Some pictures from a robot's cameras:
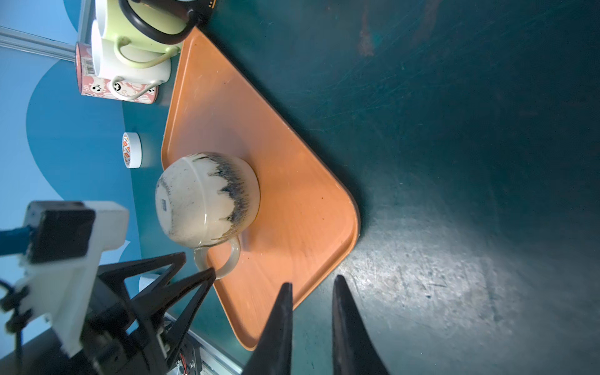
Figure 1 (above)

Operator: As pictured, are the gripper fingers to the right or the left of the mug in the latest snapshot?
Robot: right
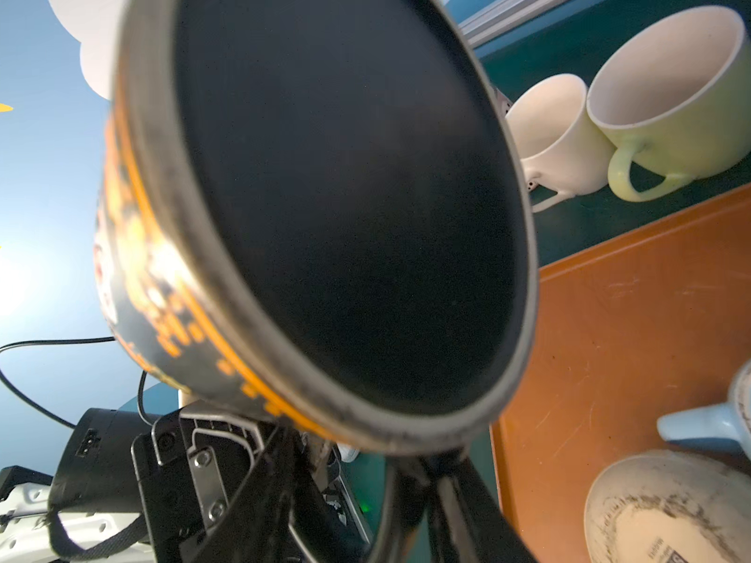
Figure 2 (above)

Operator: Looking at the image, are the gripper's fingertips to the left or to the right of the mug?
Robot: left
